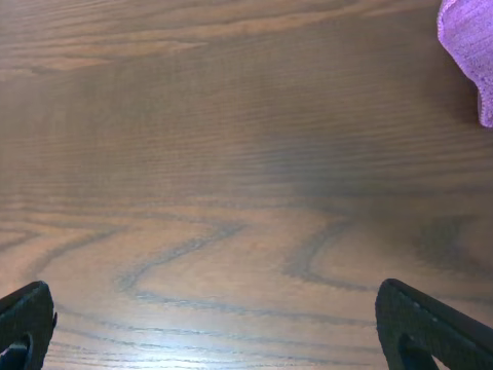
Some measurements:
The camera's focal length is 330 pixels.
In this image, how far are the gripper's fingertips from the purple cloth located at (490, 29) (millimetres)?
Around 296 mm to the purple cloth located at (490, 29).
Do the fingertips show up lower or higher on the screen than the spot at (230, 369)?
In the picture, the fingertips appear higher than the spot at (230, 369).
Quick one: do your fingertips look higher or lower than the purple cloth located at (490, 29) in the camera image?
The fingertips are lower in the camera image.
